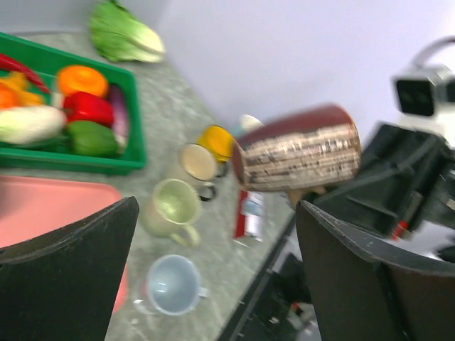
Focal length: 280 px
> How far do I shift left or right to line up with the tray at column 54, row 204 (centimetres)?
left by 27.7
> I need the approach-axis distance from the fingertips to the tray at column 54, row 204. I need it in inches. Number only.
6.3
